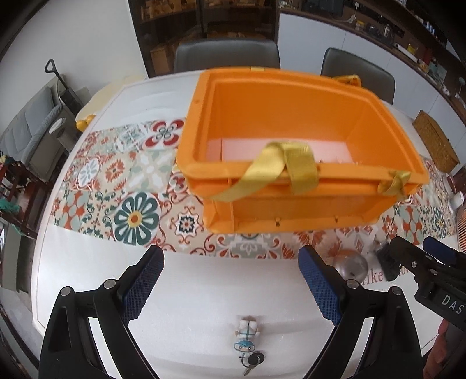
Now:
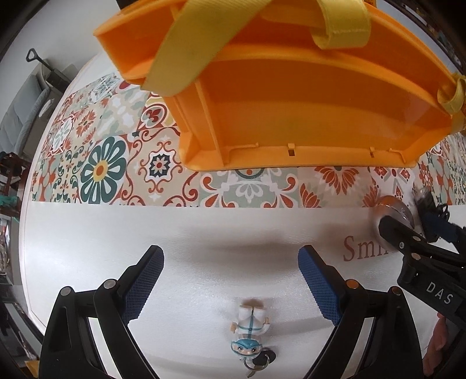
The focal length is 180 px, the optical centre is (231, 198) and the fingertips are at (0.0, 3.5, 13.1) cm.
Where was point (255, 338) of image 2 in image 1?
[250, 340]
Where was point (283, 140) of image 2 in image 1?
[272, 216]
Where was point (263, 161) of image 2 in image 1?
[259, 228]
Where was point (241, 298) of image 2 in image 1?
[240, 315]
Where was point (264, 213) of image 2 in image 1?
[257, 261]
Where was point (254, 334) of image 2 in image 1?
[250, 338]
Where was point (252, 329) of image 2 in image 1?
[248, 334]
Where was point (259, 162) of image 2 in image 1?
[256, 229]
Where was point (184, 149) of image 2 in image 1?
[207, 218]
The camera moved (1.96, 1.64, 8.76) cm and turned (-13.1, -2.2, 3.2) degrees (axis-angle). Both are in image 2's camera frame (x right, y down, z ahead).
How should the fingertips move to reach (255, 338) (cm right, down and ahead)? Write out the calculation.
In image 1: (250, 340)
Lens distortion: too large to triangulate
Depth by eye ≈ 10.8 cm
Right of the camera ≈ 1.9 cm
Down from the camera ≈ 10.9 cm
From the fingertips = (right, down, depth) - fingertips = (1.9, 10.9, 10.8) - (0.0, 3.5, 13.1) = (1.9, 7.4, -2.3) cm
Would the fingertips close on that exact spot? no
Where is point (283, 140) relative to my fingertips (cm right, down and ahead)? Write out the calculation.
In image 1: (272, 216)
Lens distortion: too large to triangulate
Depth by eye ≈ 13.9 cm
Right of the camera ≈ 4.3 cm
Down from the camera ≈ -4.8 cm
From the fingertips = (right, down, depth) - fingertips = (4.3, -4.8, 13.9) - (0.0, 3.5, 13.1) = (4.3, -8.3, 0.8) cm
Would the fingertips close on that exact spot? no
